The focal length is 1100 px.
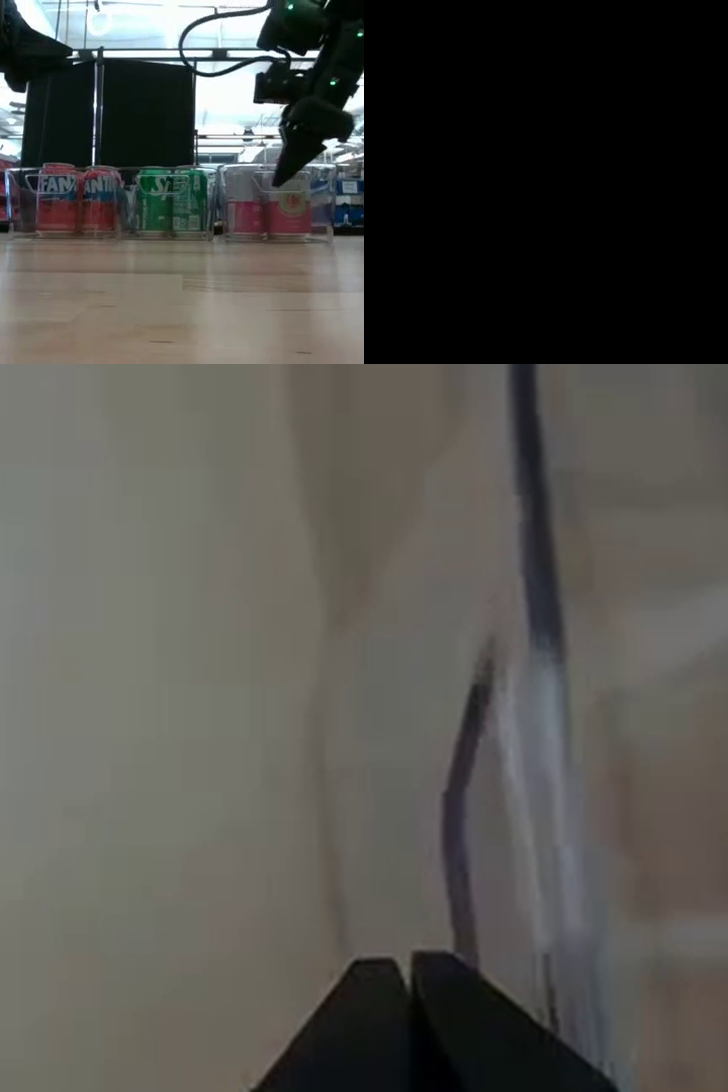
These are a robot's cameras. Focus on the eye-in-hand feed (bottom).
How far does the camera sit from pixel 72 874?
0.576 ft

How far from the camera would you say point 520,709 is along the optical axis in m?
0.204

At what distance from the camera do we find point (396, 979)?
0.322 ft

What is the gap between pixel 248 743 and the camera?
188 millimetres

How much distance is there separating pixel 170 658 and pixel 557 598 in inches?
2.91

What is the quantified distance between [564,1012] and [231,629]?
9.0 cm

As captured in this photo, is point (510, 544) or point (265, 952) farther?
point (510, 544)

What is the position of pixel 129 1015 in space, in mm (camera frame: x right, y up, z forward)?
(-38, -47, 174)

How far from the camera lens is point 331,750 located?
19.2cm

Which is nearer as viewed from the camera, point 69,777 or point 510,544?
point 69,777

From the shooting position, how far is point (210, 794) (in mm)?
185

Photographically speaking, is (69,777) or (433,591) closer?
(69,777)

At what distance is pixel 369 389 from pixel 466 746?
6.9 centimetres

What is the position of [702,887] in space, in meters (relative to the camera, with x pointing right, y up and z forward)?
(0.062, -0.030, 0.208)

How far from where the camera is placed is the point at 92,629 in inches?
7.26

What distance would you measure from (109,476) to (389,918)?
91 mm

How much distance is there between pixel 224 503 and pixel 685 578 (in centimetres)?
9.0

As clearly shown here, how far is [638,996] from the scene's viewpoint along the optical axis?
0.656 feet

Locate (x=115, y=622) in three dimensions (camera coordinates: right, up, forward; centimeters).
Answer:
(-4.3, 1.8, 18.6)

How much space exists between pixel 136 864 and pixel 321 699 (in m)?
0.043

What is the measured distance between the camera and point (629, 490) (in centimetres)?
21.9
